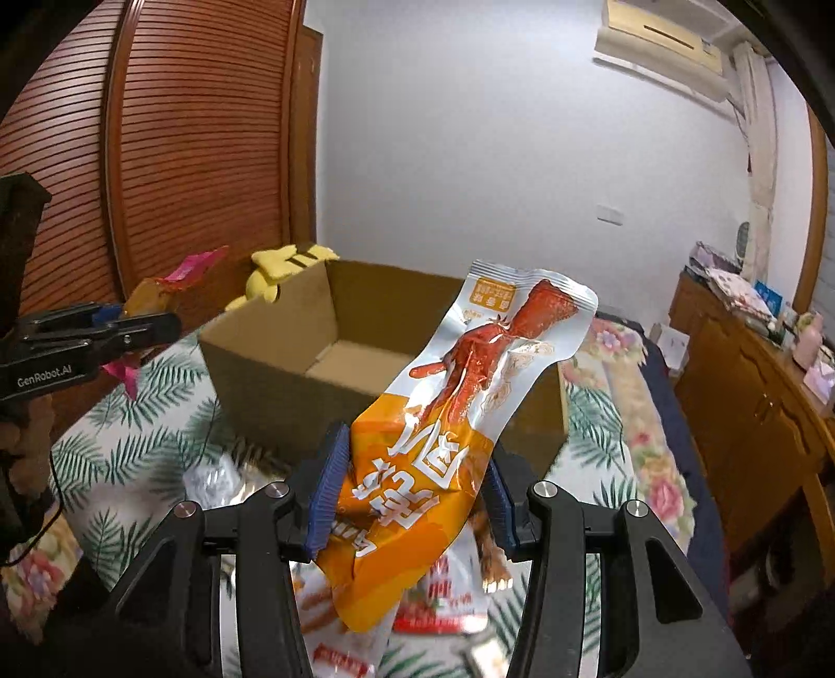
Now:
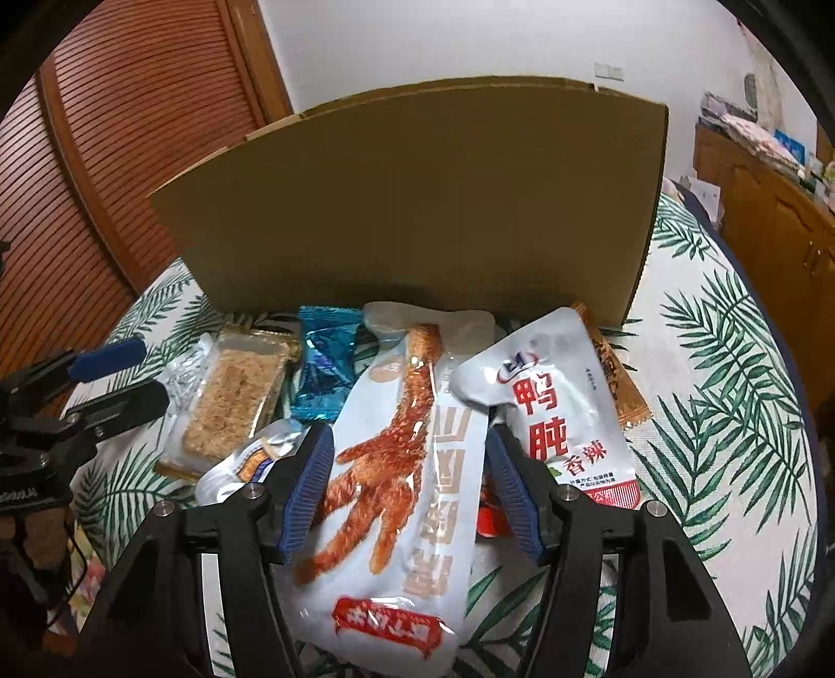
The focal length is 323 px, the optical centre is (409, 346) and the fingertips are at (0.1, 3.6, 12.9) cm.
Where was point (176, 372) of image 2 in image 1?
[203, 479]
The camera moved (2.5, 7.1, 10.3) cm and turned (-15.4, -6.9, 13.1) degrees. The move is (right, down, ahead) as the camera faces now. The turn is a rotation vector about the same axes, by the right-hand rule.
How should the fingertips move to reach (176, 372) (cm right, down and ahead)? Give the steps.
Same point in image 1: (203, 479)
Lens distortion: large, but it has little effect on this depth
Without the rotation = (203, 479) rotated by (15.4, 6.9, -13.1) degrees = (288, 414)
Disparity in x = 288 − 176 = 112 px
Pixels from centre = 288 − 409 = -121 px
Depth = (focal length × move right − pixels from centre × move ahead) ÷ disparity = (323 × 2.5 − (-121) × 10.3) ÷ 112 = (807.5 − (-1246.3)) ÷ 112 = 2053.8 ÷ 112 = 18.3 cm
Right of the camera ≈ -16.3 cm
Down from the camera ≈ 1.8 cm
From the fingertips = (right, down, depth) − fingertips = (-16.3, 1.8, 18.3) − (0.1, 3.6, 12.9) = (-16.4, -1.8, 5.4) cm
Between the fingers? no
